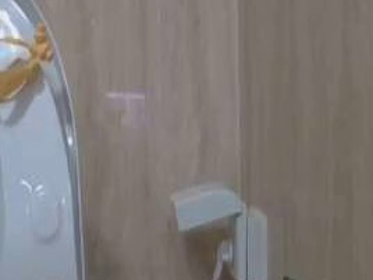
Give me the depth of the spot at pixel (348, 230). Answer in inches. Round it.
19 in
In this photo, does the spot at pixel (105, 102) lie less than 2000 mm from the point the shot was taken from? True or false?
true
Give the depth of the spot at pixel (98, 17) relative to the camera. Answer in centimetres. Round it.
86 cm
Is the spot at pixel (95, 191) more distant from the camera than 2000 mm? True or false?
false
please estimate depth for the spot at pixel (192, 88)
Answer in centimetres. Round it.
88 cm
